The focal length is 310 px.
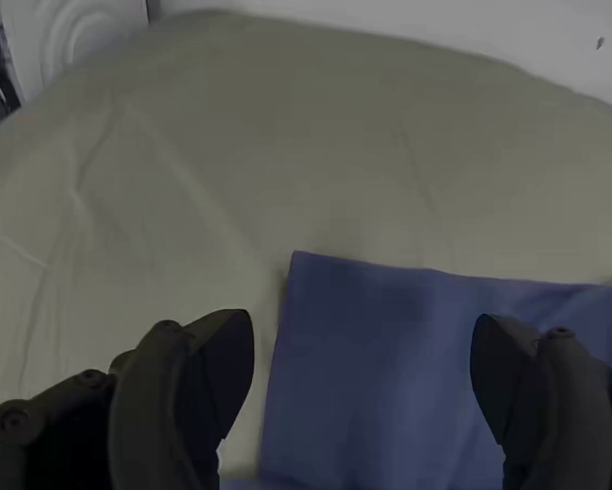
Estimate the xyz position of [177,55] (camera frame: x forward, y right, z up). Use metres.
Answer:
(0.535, -0.294, 0.379)

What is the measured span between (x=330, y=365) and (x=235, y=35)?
749 millimetres

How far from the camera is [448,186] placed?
0.318 metres

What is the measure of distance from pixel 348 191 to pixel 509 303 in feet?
0.631

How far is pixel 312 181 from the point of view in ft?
1.046

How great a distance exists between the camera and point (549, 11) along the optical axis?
0.498 meters

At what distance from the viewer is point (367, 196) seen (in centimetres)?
30.6

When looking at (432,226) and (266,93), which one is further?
(266,93)

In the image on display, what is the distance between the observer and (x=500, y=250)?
26.4cm

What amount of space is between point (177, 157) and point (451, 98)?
1.518 ft

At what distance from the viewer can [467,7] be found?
0.603 metres

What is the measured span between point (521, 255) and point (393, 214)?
0.466 ft

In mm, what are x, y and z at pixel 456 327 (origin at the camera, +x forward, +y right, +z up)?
(221, 116, -70)

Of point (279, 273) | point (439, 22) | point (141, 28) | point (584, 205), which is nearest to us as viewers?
point (279, 273)

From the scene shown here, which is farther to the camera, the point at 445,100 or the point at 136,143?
the point at 445,100

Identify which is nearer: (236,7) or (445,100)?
(445,100)

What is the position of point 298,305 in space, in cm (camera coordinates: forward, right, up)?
(24.0, -0.7, -4.7)

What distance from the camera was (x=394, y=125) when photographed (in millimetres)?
391

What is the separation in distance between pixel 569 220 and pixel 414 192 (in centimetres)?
21.3

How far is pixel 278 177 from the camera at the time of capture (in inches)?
12.66

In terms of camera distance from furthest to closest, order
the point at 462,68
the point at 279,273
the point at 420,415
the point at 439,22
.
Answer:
1. the point at 439,22
2. the point at 462,68
3. the point at 279,273
4. the point at 420,415

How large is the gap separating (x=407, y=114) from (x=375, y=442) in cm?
42.0

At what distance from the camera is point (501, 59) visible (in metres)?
0.682
